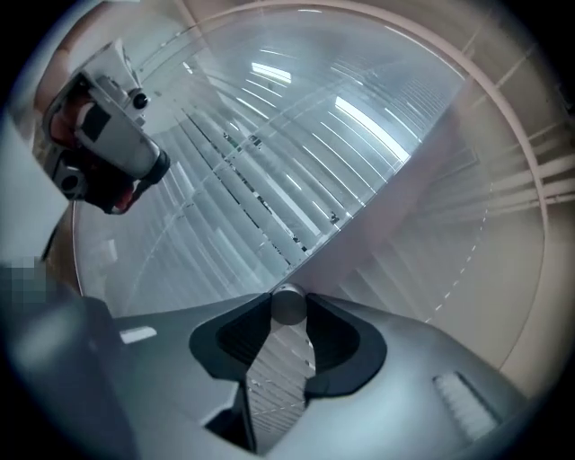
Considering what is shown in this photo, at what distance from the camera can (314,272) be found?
11.2cm

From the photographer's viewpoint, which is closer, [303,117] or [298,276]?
[298,276]

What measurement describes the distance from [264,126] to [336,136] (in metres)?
0.10

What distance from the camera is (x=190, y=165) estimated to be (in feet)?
0.56

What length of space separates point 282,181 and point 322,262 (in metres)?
0.10

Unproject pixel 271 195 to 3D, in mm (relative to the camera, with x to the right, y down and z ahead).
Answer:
(-19, -39, 155)

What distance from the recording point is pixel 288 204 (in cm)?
15.2

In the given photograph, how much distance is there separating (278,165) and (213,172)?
3.62 inches

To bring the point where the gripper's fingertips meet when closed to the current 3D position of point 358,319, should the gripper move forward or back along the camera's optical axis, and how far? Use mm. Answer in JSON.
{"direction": "back", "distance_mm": 43}

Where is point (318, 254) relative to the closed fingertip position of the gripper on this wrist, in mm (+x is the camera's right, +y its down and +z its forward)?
(33, -31, 4)

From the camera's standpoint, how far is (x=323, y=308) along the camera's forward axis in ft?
0.27

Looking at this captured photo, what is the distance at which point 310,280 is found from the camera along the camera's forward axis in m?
0.11

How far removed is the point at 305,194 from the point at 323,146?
0.07 m

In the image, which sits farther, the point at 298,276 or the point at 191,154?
the point at 191,154

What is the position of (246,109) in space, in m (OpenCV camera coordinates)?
(-0.064, -0.188, 0.166)

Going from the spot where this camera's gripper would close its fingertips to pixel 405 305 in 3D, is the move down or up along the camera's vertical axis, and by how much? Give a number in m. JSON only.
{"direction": "down", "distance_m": 0.042}

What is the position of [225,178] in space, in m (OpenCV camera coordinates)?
(-0.083, -0.067, 0.164)

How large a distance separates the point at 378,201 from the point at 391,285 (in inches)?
3.91

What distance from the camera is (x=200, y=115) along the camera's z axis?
173 mm

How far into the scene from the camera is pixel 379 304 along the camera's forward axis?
0.13 metres

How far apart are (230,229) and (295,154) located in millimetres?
122

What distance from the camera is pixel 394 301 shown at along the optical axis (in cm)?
12.7

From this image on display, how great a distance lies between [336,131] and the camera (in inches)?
5.85

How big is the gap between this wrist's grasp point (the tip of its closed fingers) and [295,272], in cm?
2.1
